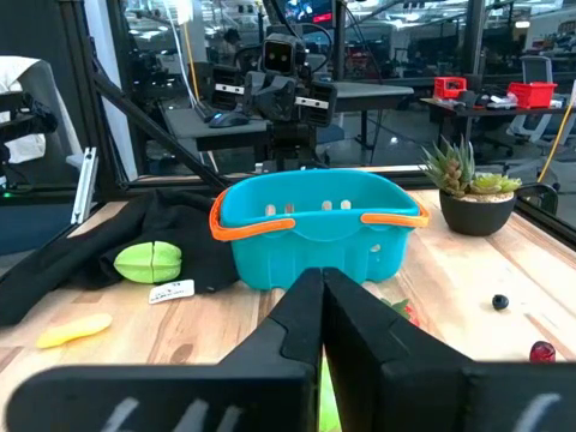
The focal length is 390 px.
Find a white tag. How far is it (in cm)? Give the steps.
Pixel: (175, 289)
Edge pixels: (149, 296), (193, 286)
Apparent span = √((193 − 149)² + (296 − 286)²) = 45 px
Actual span ≈ 5.0 cm
Distance = focal length × actual span / apparent span = 390 × 5.0 / 45 = 43.3 cm
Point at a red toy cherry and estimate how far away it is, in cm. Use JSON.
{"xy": [543, 352], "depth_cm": 31.6}
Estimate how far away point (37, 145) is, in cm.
168.8
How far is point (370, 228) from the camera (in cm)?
39.8
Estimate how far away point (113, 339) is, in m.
0.37
